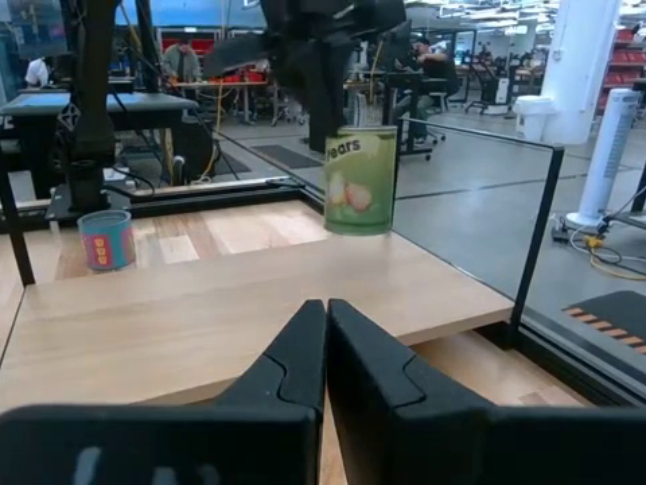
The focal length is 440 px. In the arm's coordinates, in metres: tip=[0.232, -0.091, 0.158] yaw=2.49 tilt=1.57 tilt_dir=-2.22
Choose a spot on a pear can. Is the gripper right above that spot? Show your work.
Pear can: pixel (361, 179)
Spot straight below the gripper: below the picture
Offset right in the picture: about 0.061 m
Offset up in the picture: about 0.324 m
Picture right, in the arm's axes = (cos(yaw), sin(yaw)) = (cos(2.49), sin(2.49)) = (-0.795, 0.606)
Picture up, in the arm's axes = (-sin(yaw), cos(yaw)) = (-0.606, -0.795)
Move = offset right * picture right + offset up * picture up = 0.061 * (-0.795, 0.606) + 0.324 * (-0.606, -0.795) = (-0.245, -0.221) m
New position = tip + move = (0.232, -0.091) + (-0.245, -0.221) = (-0.013, -0.312) m
Length of the move = sqrt((-0.245)^2 + (-0.221)^2) = 0.330 m
Lined up (within 0.02 m)? 0.330 >= 0.02, so no
